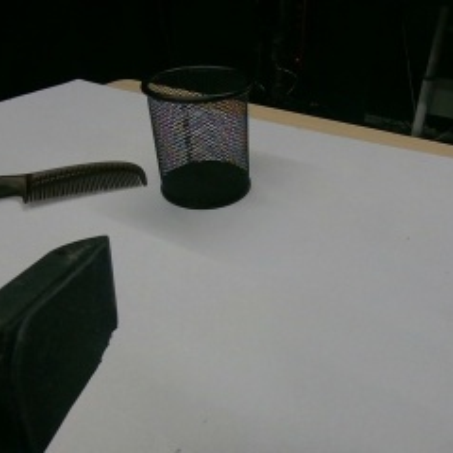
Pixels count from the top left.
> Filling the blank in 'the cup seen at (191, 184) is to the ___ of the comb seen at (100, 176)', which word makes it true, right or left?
right
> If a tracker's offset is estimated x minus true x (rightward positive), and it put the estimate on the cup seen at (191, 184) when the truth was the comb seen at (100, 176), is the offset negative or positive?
positive
